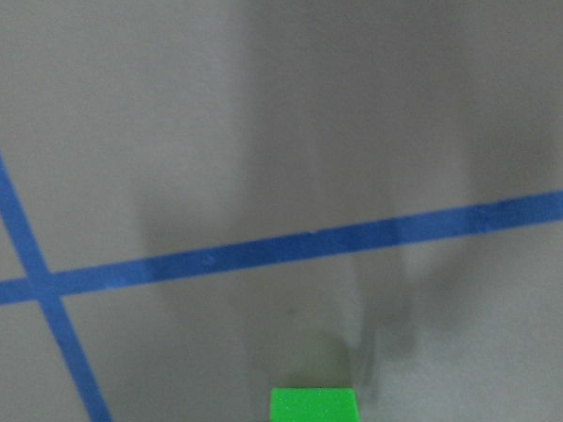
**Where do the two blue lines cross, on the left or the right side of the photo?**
The two blue lines cross on the left side of the photo.

**Which is closer to the camera if you compare pixel <180, 414> and pixel <181, 135>?**
Pixel <181, 135>.

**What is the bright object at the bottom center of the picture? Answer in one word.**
Block

**Does the green brick at <315, 412> lie beyond 9 in of the camera? (Y/N)**
N.

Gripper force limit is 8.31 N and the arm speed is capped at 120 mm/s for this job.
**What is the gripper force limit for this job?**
8.31 N

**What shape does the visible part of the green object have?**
The visible part of the green object is rectangular.

**How much greater is the camera distance to pixel <486, 316> than to pixel <311, 29>?**
Approximately 0.9 in.

